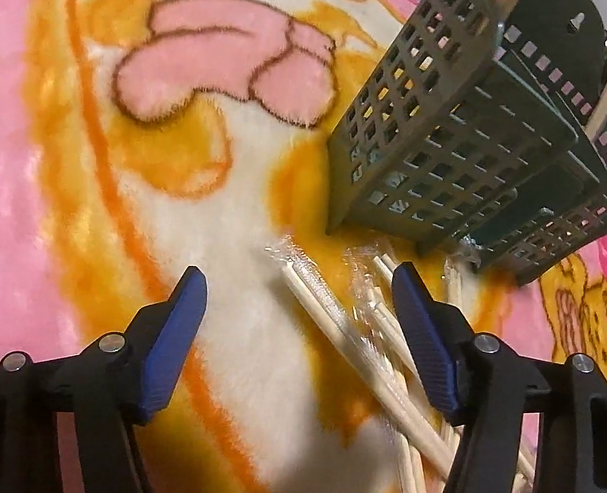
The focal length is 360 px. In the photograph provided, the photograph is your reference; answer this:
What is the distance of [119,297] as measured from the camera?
11.5 centimetres

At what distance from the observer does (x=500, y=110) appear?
10.8 centimetres

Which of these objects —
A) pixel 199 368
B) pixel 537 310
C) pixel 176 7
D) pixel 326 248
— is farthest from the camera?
pixel 537 310

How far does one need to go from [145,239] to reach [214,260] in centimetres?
2.8

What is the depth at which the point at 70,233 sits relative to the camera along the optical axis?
11.3 centimetres

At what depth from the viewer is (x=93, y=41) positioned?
14.9 cm

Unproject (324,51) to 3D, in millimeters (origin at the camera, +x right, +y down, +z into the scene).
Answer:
(17, -148, 244)

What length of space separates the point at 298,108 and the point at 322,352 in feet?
0.453

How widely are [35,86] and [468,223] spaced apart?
0.232 m

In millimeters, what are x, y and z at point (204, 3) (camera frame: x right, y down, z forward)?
(-73, -174, 208)

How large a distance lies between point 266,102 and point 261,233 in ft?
0.276

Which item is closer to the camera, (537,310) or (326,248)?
(326,248)

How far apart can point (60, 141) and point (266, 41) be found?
15.9 cm

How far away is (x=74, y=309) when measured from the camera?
104mm

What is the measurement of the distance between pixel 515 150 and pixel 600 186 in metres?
0.067

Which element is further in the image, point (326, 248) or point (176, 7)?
point (176, 7)

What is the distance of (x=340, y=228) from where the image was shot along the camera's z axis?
17.4cm

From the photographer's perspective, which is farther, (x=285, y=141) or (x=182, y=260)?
(x=285, y=141)

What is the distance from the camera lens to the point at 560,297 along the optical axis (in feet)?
0.855

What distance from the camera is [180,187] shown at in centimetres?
14.4

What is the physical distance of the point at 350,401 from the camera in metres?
0.138

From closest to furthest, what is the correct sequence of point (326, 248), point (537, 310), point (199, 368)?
point (199, 368), point (326, 248), point (537, 310)

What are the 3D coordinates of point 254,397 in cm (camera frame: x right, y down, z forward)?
(-1.8, 5.6, 12.3)
